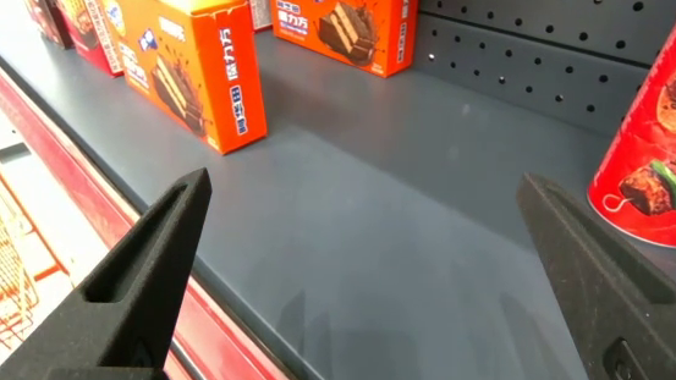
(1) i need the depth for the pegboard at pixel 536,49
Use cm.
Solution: about 35 centimetres
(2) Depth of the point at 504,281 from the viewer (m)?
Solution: about 0.22 metres
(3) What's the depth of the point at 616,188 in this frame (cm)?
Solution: about 25 centimetres
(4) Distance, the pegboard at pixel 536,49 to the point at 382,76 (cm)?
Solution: about 14 centimetres
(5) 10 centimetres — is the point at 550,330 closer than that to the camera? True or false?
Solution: false
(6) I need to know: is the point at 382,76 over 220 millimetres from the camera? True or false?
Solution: true
